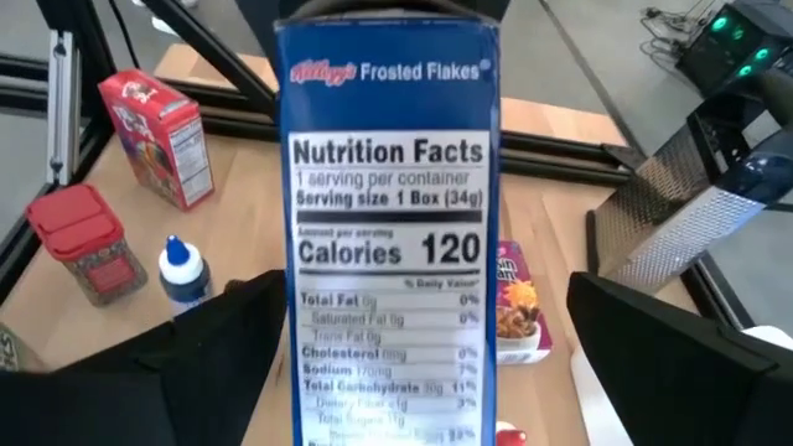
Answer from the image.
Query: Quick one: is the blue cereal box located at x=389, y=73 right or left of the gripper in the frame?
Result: left
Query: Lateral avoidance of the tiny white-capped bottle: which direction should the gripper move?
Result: right
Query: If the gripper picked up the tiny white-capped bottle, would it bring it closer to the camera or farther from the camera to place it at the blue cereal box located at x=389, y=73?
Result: closer
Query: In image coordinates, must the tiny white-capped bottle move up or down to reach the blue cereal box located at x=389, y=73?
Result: up
